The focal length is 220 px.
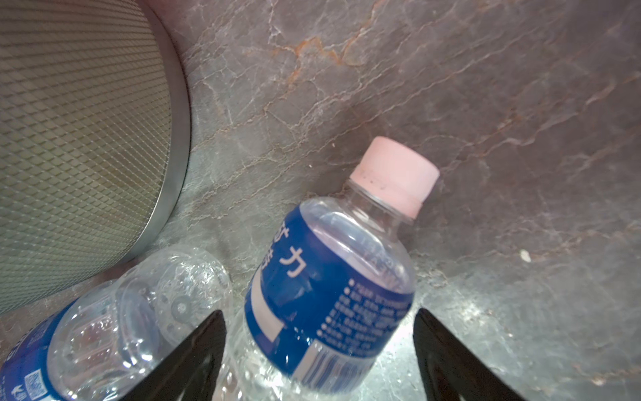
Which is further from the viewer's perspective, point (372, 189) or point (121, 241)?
point (121, 241)

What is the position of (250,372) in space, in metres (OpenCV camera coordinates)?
(-0.046, 0.115, 0.156)

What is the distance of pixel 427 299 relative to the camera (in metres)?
0.13

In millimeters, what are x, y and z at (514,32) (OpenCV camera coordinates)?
(97, -74, 110)

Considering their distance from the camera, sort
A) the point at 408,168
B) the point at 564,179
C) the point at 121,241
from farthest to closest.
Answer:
the point at 121,241
the point at 564,179
the point at 408,168

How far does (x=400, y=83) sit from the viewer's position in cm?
12.4

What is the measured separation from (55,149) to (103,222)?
44mm

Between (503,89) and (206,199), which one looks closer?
(503,89)

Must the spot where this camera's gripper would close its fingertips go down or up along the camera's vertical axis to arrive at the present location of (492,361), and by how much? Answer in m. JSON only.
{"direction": "down", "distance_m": 0.033}

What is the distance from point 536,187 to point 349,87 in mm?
107

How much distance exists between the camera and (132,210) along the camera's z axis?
0.449 ft

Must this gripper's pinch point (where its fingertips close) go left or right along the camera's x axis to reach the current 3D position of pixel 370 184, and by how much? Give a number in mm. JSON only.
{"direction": "right", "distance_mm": 22}

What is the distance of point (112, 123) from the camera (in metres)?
0.11

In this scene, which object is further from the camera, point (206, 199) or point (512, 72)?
point (206, 199)

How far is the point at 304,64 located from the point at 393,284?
123 mm

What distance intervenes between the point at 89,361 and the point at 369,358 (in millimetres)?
133

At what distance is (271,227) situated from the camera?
0.482ft

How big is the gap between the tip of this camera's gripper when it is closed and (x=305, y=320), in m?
0.02

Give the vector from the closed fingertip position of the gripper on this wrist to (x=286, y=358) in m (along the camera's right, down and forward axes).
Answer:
(-0.009, 0.003, -0.016)

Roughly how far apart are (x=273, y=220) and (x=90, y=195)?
0.09 metres

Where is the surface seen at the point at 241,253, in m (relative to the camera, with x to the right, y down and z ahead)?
(-0.051, 0.037, 0.153)

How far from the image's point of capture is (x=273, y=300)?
0.08 m

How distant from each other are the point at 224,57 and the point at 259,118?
46mm

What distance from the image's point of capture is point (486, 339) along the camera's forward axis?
121mm

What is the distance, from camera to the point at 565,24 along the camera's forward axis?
106 mm

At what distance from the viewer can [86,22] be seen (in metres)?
0.10

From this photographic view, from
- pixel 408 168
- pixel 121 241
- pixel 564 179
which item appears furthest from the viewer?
pixel 121 241
